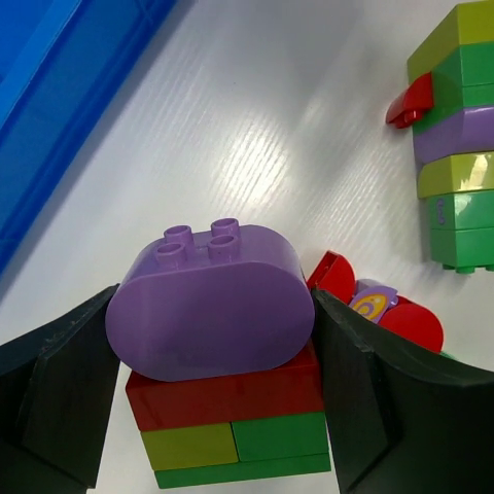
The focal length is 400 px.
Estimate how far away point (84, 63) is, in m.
0.215
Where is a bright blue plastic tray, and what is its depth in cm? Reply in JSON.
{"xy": [37, 67], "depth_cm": 17.8}
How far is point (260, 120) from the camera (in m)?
0.254
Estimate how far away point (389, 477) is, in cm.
7.8
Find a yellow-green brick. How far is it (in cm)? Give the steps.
Pixel: (469, 172)
Opposite edges: (463, 155), (468, 190)
Apparent span = √((468 − 463)² + (190 − 155)²) = 35 px
Actual span ≈ 1.8 cm
Distance = focal length × actual span / apparent span = 400 × 1.8 / 35 = 20.6 cm
